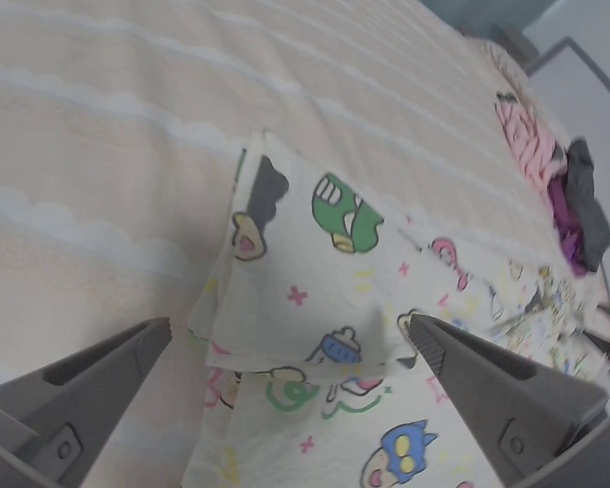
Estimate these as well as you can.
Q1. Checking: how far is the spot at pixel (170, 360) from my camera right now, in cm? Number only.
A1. 9.8

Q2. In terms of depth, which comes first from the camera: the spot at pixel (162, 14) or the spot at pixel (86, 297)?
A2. spot at pixel (86, 297)

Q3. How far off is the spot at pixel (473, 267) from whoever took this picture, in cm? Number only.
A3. 21.3

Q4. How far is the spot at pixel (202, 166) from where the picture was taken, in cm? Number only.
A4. 12.8

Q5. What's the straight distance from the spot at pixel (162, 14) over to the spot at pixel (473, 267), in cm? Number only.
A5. 35.7

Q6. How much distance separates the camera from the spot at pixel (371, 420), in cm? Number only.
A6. 12.6

